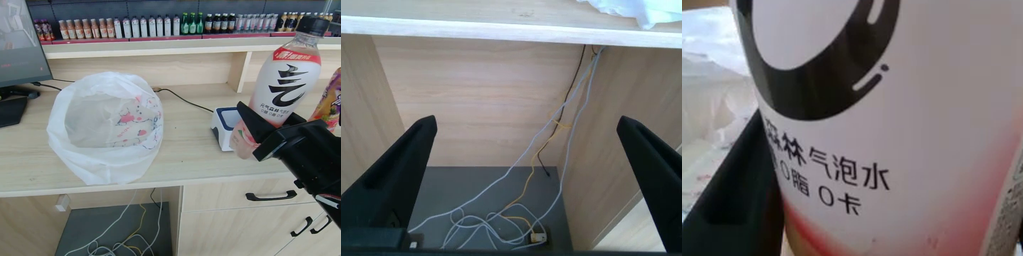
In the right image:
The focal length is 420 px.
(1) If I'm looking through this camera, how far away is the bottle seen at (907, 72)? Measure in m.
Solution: 0.061 meters
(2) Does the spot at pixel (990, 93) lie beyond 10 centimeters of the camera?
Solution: no
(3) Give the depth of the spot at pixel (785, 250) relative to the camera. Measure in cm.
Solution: 10.2 centimeters
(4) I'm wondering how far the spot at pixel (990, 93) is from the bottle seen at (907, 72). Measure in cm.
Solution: 1.3 centimeters
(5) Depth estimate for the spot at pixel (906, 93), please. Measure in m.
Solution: 0.062 meters
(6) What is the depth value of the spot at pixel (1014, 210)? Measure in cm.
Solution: 8.2 centimeters
